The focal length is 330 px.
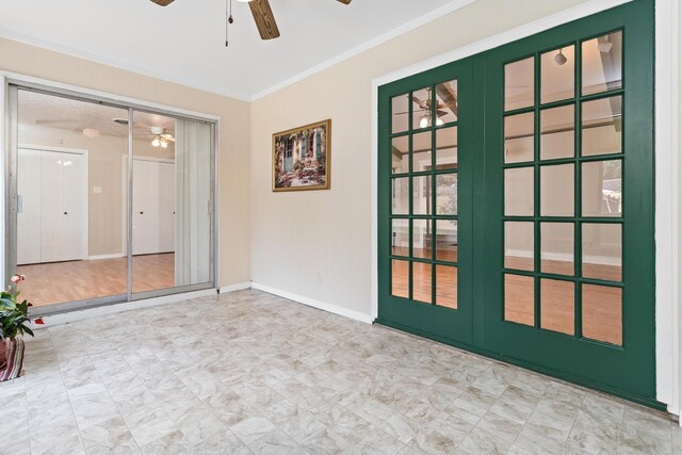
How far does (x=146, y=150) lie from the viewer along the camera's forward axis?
4.16 metres

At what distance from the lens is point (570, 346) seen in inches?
86.1

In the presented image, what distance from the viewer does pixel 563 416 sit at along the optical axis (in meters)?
1.83

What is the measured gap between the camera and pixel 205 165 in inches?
180

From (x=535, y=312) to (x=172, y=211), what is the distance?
415cm

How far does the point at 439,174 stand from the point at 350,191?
3.46 feet

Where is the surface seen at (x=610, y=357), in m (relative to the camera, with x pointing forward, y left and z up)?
(2.04, -1.64, -0.79)

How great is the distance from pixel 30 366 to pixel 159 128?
2.89 m

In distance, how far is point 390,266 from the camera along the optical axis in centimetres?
321

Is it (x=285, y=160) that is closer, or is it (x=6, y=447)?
(x=6, y=447)

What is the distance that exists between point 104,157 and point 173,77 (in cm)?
126

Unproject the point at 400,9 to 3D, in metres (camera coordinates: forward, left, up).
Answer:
(2.80, -0.49, 1.83)

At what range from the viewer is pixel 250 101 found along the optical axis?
16.3 feet

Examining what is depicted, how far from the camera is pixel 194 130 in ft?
14.6

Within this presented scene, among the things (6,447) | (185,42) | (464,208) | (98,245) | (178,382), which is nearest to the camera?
(6,447)

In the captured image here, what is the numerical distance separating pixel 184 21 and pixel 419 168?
2474mm

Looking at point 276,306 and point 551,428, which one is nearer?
point 551,428

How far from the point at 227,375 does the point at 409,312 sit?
162 centimetres

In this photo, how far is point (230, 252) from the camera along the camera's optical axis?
4.76m

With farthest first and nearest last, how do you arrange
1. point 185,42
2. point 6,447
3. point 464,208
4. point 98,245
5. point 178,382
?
point 98,245
point 185,42
point 464,208
point 178,382
point 6,447

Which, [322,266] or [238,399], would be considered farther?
[322,266]

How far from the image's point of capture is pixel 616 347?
203 centimetres

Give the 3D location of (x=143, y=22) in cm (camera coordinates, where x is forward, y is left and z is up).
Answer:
(301, 178, 184)
